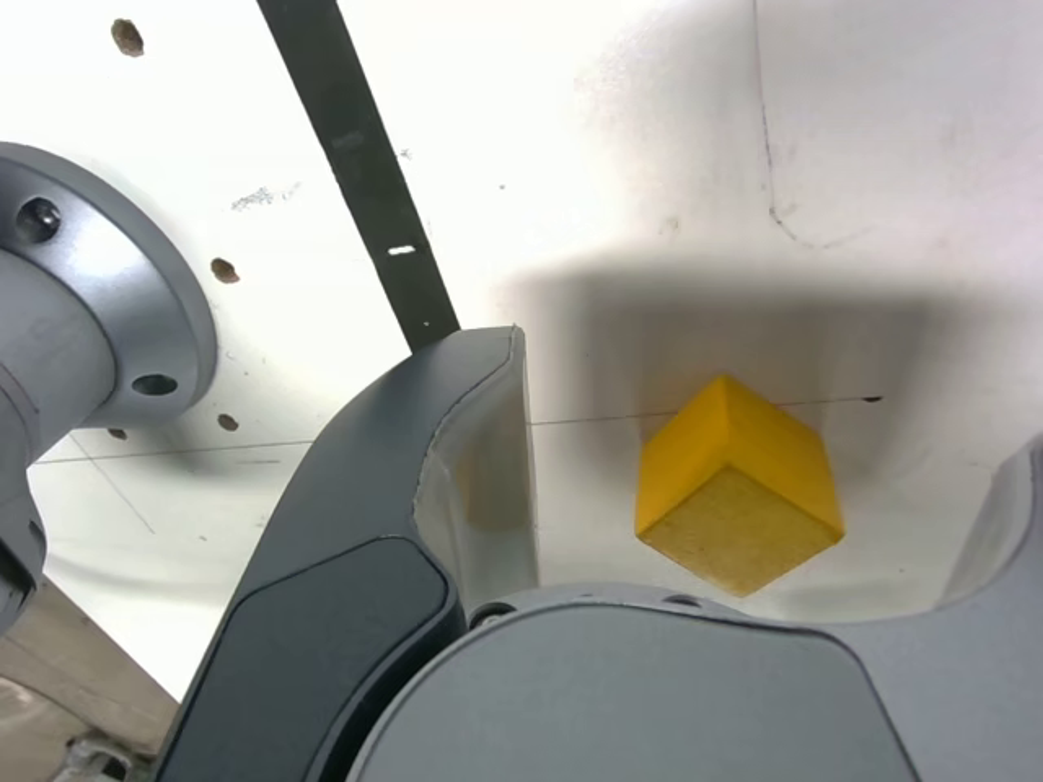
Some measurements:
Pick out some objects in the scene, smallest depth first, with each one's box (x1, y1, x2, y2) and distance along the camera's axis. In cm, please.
- black flat strip: [257, 0, 460, 352], 15.9 cm
- yellow cube: [636, 376, 844, 596], 16.4 cm

